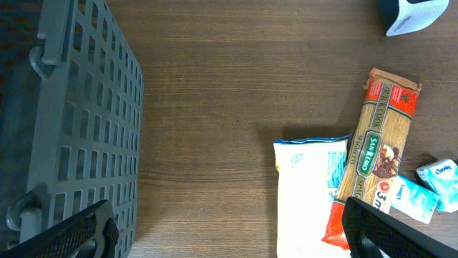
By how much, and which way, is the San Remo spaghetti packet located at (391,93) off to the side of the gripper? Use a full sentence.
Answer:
The lateral offset of the San Remo spaghetti packet located at (391,93) from the gripper fingertips is 11 inches right.
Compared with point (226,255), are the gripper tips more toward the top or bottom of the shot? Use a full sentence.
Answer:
The gripper tips are closer to the top edge than point (226,255).
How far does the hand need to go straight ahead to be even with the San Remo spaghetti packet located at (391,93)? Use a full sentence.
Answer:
The fingertips would come level with the San Remo spaghetti packet located at (391,93) after a forward move of 12 inches.
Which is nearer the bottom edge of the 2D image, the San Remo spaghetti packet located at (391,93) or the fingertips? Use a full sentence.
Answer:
The fingertips are nearer the bottom of the 2D image than the San Remo spaghetti packet located at (391,93).
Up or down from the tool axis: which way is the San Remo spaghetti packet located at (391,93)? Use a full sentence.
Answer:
To aim directly at the San Remo spaghetti packet located at (391,93), the end effector must shift, in its own frame, down.
